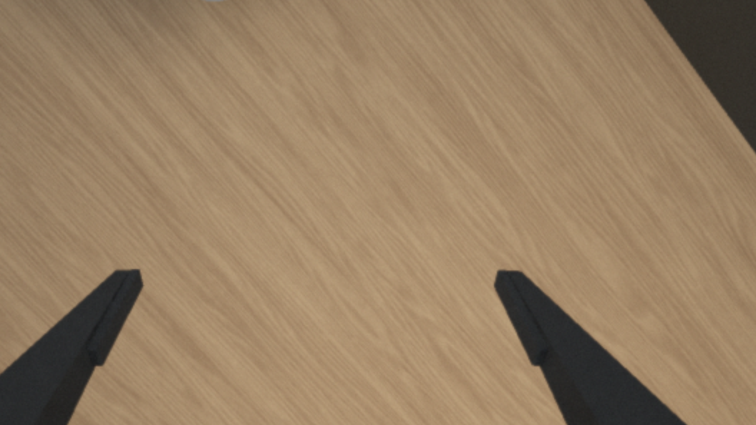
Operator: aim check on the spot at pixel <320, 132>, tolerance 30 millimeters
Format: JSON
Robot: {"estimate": false}
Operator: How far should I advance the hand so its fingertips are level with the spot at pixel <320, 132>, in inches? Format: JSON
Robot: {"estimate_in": 8.1}
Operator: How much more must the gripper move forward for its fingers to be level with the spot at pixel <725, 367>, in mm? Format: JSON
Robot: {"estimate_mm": 148}
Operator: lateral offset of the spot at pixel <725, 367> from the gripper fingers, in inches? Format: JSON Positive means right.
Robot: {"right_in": 12.6}
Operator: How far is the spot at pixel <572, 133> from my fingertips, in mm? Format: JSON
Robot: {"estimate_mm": 289}
